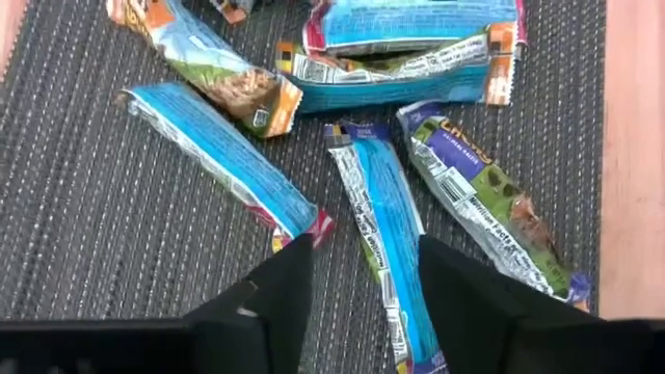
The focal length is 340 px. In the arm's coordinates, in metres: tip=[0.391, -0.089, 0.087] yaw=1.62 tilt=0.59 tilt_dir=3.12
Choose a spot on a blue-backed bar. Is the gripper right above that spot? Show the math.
Blue-backed bar: pixel (383, 222)
Where the gripper would land: (348, 258)
Offset right in the picture ≈ 0.016 m
Offset up in the picture ≈ 0.016 m
Picture right, in the arm's axes = (cos(yaw), sin(yaw)) = (cos(1.62), sin(1.62)) = (-0.049, 0.999)
Picture up, in the arm's axes = (-sin(yaw), cos(yaw)) = (-0.999, -0.049)
Move = offset right × picture right + offset up × picture up = 0.016 × (-0.049, 0.999) + 0.016 × (-0.999, -0.049) = (-0.017, 0.015) m
New position = tip + move = (0.391, -0.089) + (-0.017, 0.015) = (0.374, -0.074) m
Distance to move = √((-0.017)² + 0.015²) = 0.023 m
Lined up (within 0.02 m)? 0.023 ≥ 0.02, so no
